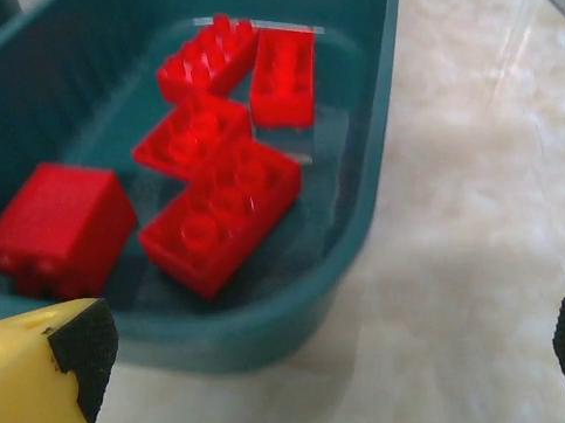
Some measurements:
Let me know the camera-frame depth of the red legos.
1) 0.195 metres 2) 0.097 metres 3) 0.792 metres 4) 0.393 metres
1
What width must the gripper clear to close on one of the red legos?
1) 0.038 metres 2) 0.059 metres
1
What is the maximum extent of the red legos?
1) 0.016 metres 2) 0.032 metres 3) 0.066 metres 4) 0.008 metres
3
